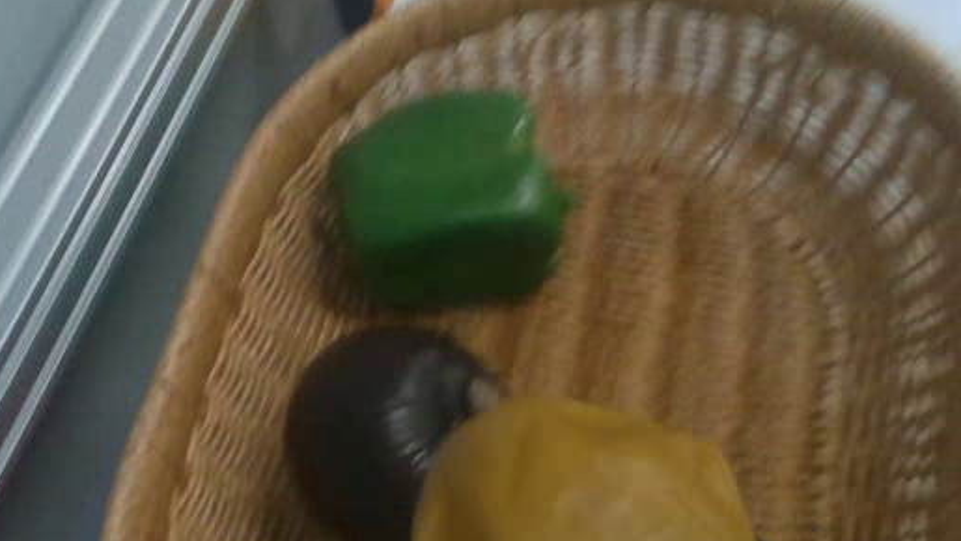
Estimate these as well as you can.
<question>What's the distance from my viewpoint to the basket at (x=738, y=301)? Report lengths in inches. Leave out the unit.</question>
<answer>16.2</answer>
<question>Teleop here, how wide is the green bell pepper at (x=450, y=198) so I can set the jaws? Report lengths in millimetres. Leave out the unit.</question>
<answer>83</answer>
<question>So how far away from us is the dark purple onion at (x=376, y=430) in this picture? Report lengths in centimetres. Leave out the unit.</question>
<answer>34.7</answer>
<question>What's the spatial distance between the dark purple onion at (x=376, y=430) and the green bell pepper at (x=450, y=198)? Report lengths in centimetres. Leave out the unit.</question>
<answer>9.6</answer>
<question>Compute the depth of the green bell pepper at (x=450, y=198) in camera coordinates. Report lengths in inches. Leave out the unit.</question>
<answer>15.5</answer>
